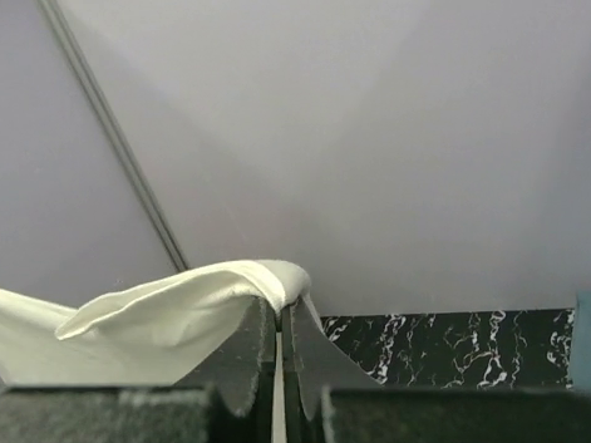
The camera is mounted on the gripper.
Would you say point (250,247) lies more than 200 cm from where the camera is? No.
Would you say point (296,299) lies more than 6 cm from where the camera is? Yes.
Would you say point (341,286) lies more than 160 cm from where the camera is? No.
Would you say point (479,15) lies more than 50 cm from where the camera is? Yes.
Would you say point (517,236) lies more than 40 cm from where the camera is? Yes.
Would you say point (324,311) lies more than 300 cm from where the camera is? No.
